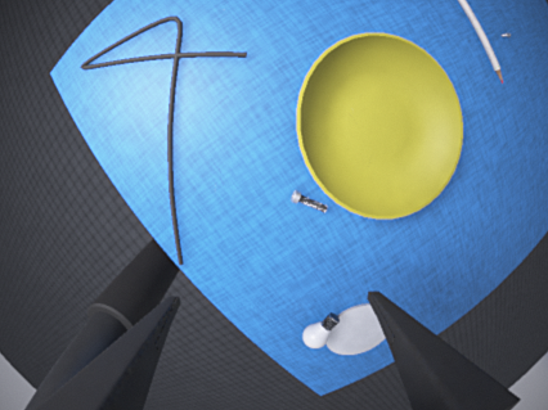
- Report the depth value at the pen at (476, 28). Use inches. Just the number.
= 7.0
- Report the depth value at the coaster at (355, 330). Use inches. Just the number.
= 11.6
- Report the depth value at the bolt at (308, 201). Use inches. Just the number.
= 9.3
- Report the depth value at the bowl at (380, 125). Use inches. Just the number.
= 8.7
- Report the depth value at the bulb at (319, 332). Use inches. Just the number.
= 10.4
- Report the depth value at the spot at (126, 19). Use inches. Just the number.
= 7.2
